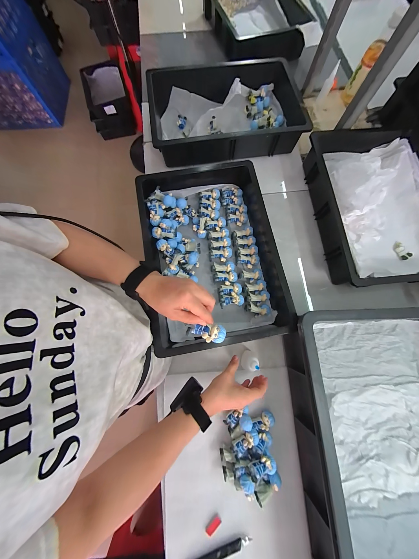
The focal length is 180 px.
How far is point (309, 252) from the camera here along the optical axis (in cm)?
52.6

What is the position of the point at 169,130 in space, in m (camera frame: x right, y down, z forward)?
(-0.134, -0.498, 0.612)

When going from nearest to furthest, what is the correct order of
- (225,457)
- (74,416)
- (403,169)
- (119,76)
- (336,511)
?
1. (74,416)
2. (336,511)
3. (225,457)
4. (403,169)
5. (119,76)

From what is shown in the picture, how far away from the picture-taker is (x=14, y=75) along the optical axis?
1275mm

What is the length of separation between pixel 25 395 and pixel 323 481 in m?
0.480

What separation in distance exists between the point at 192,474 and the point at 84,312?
0.447m

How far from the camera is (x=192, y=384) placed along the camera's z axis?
0.381 metres

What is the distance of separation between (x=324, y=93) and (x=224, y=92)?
1.227 ft

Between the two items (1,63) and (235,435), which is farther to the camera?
(1,63)

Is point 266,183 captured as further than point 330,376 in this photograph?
Yes

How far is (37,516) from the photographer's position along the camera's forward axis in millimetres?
156

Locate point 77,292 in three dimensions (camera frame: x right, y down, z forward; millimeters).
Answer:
(-161, 15, 224)

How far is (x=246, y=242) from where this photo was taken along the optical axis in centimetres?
50.1

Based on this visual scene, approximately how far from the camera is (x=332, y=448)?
0.312 metres

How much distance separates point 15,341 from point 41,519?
156 mm

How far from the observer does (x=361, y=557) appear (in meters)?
0.364

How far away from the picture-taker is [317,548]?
0.347 metres

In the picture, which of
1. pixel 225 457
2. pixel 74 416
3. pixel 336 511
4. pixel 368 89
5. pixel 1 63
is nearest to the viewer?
pixel 74 416

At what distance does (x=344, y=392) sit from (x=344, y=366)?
58 millimetres

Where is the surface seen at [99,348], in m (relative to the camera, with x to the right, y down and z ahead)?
(-0.140, 0.087, 0.232)

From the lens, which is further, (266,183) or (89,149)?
(89,149)

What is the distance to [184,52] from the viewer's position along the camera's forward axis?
78.9 centimetres

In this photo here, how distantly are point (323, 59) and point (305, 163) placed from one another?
1.153ft
